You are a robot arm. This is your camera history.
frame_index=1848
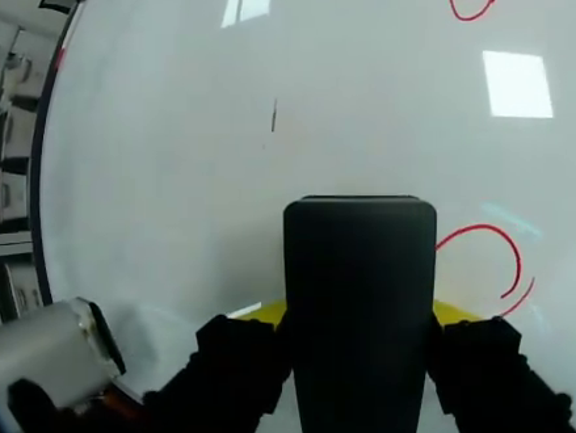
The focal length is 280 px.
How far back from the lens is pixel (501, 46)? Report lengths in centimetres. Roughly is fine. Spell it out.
eight centimetres
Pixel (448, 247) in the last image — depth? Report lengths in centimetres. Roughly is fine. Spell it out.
ten centimetres
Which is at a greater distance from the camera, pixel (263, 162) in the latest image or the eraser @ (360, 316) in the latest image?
pixel (263, 162) in the latest image
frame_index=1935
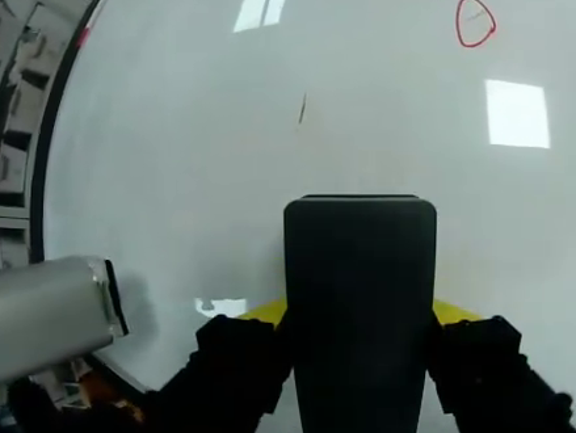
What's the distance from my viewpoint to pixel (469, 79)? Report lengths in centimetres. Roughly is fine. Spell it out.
eleven centimetres
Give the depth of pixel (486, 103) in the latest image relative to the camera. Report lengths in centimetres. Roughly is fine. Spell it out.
eleven centimetres
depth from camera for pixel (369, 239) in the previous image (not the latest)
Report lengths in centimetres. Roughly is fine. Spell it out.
eight centimetres
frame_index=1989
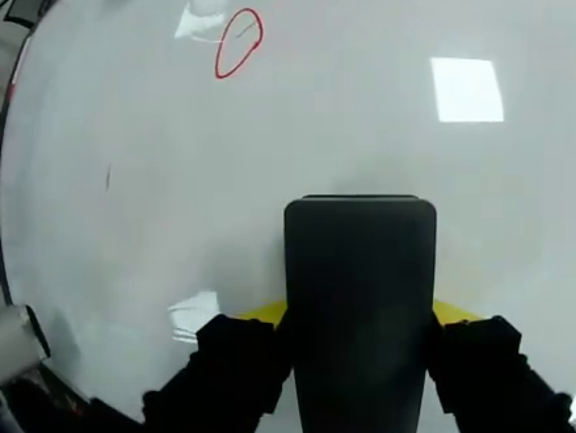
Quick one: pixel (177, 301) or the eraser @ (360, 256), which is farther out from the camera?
pixel (177, 301)
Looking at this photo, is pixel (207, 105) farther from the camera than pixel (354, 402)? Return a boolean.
true
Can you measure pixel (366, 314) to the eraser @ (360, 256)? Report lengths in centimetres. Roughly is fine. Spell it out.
two centimetres
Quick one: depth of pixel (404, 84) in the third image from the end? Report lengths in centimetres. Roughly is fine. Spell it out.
ten centimetres
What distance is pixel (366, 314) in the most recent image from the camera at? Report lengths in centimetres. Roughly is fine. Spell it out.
eight centimetres
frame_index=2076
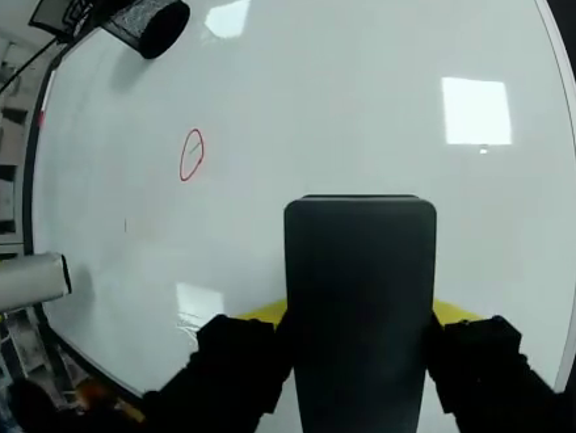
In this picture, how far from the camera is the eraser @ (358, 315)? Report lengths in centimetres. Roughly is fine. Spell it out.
eight centimetres
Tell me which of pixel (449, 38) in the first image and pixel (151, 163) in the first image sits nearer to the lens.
pixel (449, 38) in the first image
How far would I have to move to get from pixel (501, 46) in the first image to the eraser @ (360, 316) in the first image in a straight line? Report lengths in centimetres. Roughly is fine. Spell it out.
thirteen centimetres
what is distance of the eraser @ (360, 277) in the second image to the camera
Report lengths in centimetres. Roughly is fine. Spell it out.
eight centimetres
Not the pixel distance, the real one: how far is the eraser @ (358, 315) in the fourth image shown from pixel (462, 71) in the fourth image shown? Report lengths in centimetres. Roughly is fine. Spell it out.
twenty centimetres
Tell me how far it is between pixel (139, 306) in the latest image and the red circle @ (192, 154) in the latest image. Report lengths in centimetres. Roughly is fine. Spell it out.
eighteen centimetres
